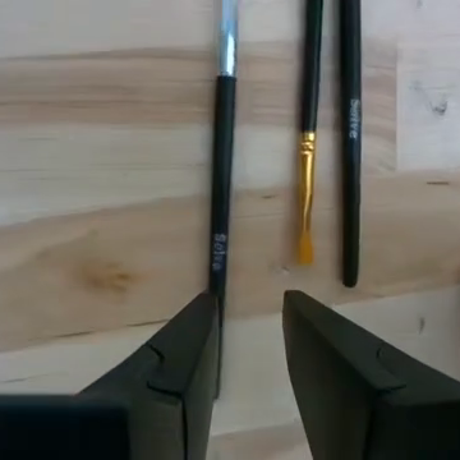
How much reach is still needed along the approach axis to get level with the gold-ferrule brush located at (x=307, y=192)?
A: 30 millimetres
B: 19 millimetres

A: 30 millimetres

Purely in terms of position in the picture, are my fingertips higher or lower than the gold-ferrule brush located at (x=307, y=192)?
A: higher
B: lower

B: lower

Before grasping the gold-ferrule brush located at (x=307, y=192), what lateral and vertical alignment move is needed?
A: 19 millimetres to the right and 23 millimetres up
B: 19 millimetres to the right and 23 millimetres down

A: 19 millimetres to the right and 23 millimetres up

